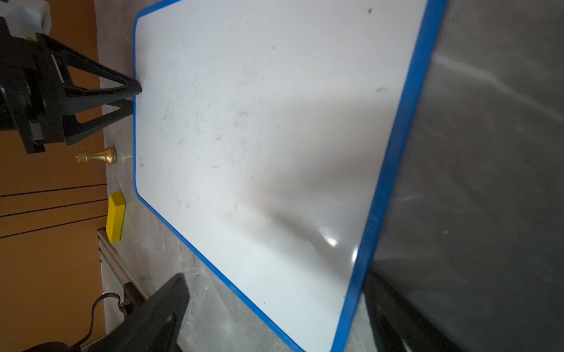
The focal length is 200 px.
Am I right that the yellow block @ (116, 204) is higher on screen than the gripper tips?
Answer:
Yes.
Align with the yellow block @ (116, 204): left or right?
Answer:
Left!
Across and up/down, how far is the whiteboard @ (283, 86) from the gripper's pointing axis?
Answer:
Move 3 millimeters right and 78 millimeters up.
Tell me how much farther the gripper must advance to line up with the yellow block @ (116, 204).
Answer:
Around 201 millimeters to go.
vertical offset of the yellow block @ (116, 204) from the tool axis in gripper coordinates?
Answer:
It's 99 millimeters down.
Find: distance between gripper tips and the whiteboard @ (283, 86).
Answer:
I'd put it at 101 millimeters.
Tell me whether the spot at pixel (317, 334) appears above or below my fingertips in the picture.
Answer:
In the picture, the spot at pixel (317, 334) is below the fingertips.
